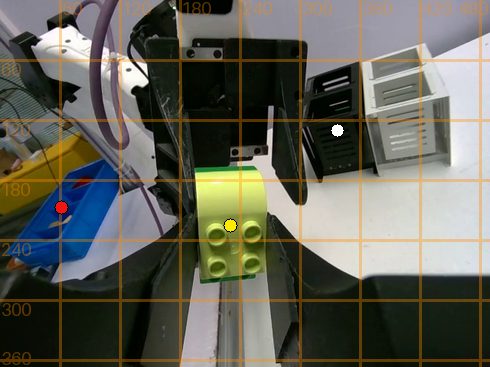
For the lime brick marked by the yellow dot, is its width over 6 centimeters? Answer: no
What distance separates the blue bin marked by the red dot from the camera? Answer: The blue bin marked by the red dot has a depth from the camera of 90.4 centimeters.
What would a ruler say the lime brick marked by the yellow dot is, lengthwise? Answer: The actual length of the lime brick marked by the yellow dot is close to 5.4 centimeters.
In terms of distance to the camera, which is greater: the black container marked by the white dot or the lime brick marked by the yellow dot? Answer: As for the black container marked by the white dot and the lime brick marked by the yellow dot, the farther away is the black container.
